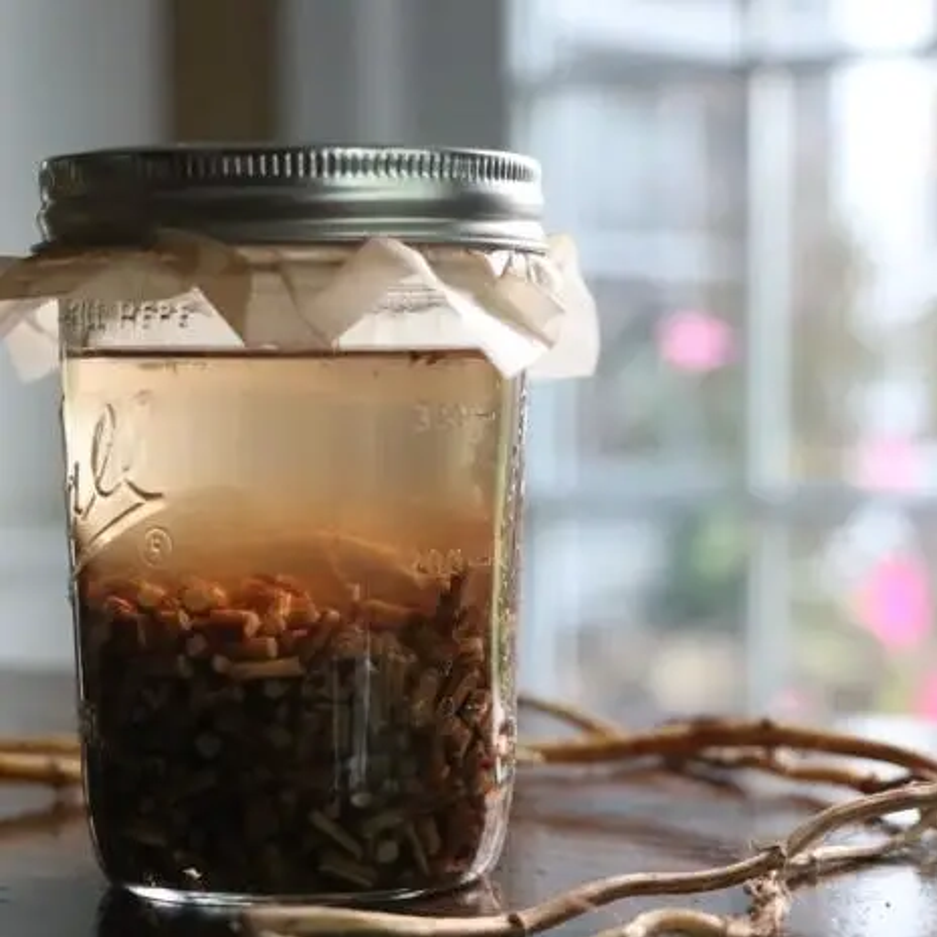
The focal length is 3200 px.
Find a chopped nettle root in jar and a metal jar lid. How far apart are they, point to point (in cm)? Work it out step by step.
Chopped nettle root in jar: pixel (289, 738), depth ≈ 55.6 cm
Metal jar lid: pixel (291, 194), depth ≈ 54.2 cm
Offset in the image plane ≈ 9.3 cm
Depth offset = 55.6 - 54.2 = 1.4 cm
Distance = √(offset in the image plane² + depth offset²) = √(9.3² + 1.4²) = 9.4 cm
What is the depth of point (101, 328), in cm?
57.1
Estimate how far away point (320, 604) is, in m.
0.558
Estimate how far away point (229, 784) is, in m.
0.555
